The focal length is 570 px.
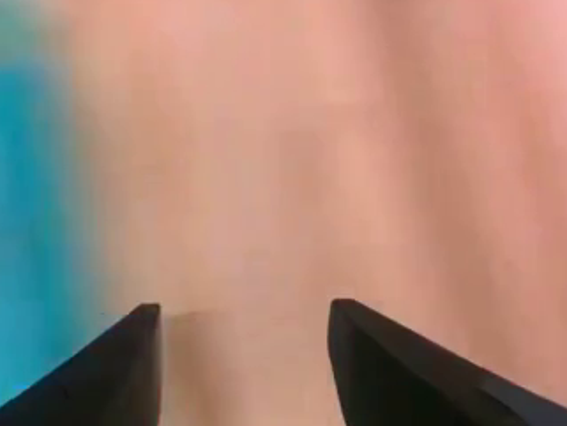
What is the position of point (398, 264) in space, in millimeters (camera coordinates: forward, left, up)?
(260, -49, -22)

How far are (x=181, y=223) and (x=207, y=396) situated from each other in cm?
7.6

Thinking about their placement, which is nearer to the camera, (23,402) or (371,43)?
(23,402)

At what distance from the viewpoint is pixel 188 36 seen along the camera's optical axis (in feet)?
0.886

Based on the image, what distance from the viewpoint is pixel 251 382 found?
24.4cm

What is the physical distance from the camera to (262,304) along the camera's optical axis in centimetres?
25.0

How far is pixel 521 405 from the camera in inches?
2.75

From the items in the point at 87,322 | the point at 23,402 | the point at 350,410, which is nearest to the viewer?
the point at 23,402

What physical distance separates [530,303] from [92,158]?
0.664ft

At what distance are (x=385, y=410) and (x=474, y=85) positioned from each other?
0.738 ft

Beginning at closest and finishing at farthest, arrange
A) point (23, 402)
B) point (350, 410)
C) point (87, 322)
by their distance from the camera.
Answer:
point (23, 402) → point (350, 410) → point (87, 322)

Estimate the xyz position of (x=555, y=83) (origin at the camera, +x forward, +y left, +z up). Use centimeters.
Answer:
(28.4, -12.2, 5.9)

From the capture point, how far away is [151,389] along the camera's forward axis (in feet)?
0.282

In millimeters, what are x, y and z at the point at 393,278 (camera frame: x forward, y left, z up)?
(259, -46, -29)

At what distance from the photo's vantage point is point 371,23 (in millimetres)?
281

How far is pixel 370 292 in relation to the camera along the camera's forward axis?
256 millimetres

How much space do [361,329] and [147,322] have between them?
0.034 m

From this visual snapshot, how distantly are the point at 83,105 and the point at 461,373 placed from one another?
22.6 centimetres

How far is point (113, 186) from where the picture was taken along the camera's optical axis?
0.253m

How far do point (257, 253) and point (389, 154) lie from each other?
0.075 meters

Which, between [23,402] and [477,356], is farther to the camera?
[477,356]

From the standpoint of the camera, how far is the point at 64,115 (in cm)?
25.6

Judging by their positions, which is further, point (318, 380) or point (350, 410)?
point (318, 380)
